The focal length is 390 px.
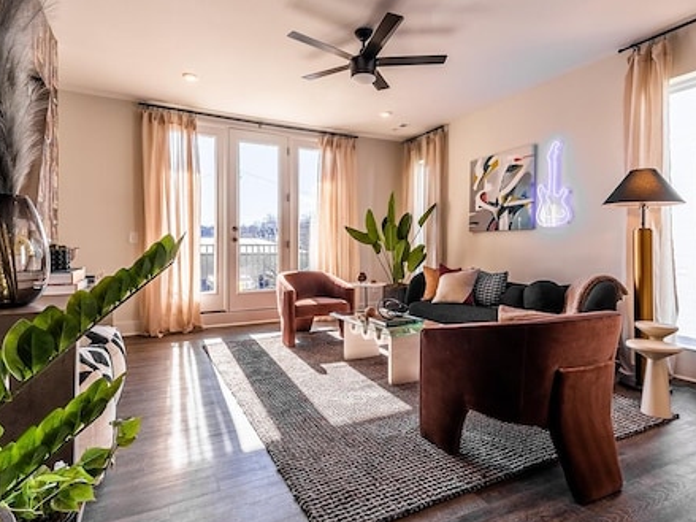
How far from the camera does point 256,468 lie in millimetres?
1798

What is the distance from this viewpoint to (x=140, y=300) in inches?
169

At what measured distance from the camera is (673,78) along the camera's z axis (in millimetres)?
2909

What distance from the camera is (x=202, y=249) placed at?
4673mm

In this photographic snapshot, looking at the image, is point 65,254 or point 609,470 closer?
point 609,470

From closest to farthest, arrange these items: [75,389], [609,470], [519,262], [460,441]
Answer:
[75,389] < [609,470] < [460,441] < [519,262]

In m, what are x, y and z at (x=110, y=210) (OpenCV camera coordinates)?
(-2.54, -0.55, 4.20)

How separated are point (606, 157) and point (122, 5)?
384cm

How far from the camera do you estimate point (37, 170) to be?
6.61ft

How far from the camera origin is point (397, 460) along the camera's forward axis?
1813 mm

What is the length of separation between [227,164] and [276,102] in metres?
1.01

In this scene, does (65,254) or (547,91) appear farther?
(547,91)

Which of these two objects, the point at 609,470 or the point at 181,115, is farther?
the point at 181,115

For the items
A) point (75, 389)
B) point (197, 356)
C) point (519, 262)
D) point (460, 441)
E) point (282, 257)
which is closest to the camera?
point (75, 389)

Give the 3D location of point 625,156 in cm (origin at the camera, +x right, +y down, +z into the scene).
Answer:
(222, -84, 314)

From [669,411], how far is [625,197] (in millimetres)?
1281

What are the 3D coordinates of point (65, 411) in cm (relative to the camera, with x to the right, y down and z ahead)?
(-38, 20, 54)

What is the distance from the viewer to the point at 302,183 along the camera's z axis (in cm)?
518

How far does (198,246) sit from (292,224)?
47.2 inches

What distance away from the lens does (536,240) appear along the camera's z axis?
12.9 feet

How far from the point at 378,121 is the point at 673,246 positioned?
3.30 m

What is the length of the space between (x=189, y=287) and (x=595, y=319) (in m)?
4.00

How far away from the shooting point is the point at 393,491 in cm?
160
